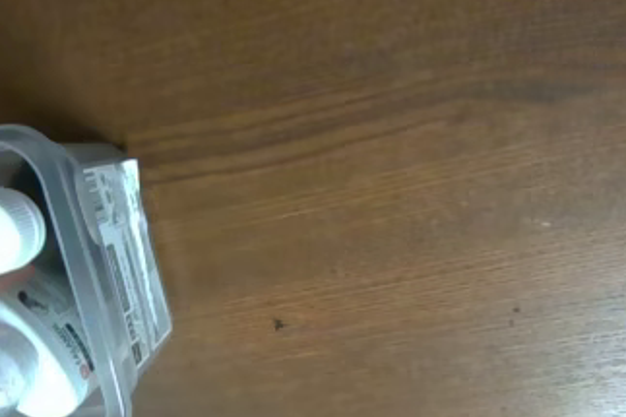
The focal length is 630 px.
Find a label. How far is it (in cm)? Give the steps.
Location: (109, 179)
Opposite edges: (109, 163), (147, 354)
Span in the image = sqrt((147 - 109)^2 + (354 - 163)^2) = 195 px
Physical span: about 9.2 cm
Distance from the camera = focal length * physical span / span in the image = 630 * 9.2 / 195 = 29.7 cm
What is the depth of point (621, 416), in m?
0.342
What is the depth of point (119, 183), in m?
0.302
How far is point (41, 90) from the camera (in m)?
0.320
